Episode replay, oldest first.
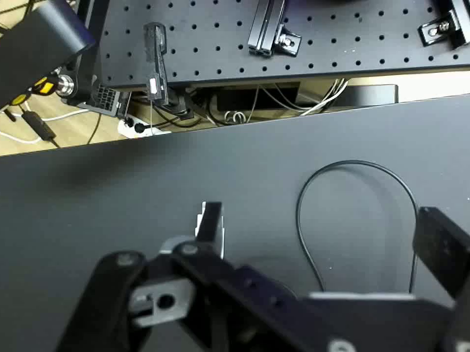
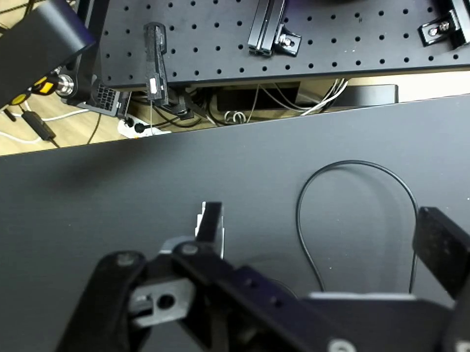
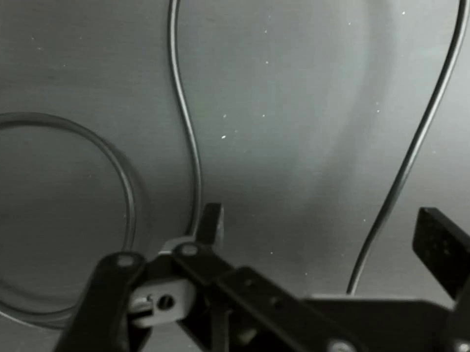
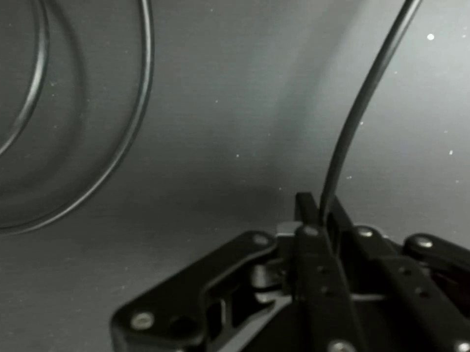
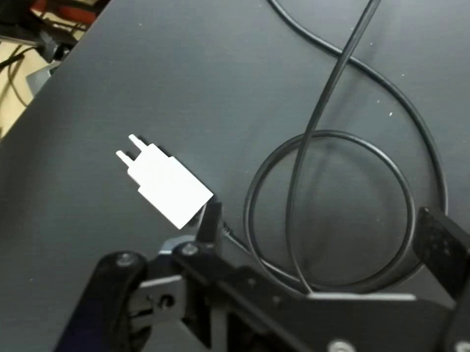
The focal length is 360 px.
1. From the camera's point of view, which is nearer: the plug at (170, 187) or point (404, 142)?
point (404, 142)
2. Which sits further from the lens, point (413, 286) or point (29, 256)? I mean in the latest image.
point (29, 256)
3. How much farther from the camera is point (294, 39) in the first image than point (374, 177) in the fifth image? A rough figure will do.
191 millimetres
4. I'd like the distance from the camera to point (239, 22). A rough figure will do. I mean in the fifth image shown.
275 millimetres
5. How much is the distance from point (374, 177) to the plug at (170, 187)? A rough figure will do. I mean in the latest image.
169 millimetres
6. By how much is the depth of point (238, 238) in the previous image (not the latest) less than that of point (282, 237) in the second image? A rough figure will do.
378 millimetres
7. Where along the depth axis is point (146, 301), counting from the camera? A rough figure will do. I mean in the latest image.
110 millimetres
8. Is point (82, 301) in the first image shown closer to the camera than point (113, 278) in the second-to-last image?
yes
